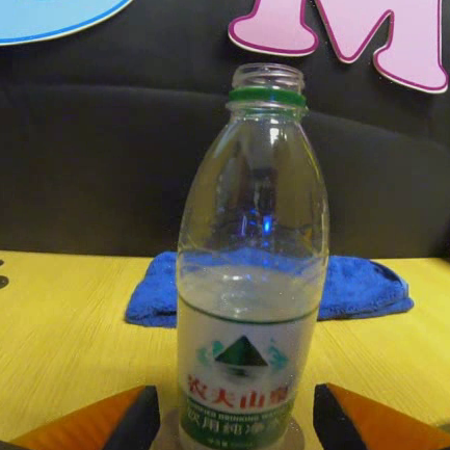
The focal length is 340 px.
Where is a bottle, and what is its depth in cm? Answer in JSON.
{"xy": [254, 239], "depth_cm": 11.3}
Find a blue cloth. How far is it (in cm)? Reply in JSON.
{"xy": [365, 293], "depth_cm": 38.5}
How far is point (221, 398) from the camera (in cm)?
12.7
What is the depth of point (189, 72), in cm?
37.1
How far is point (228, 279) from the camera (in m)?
0.116
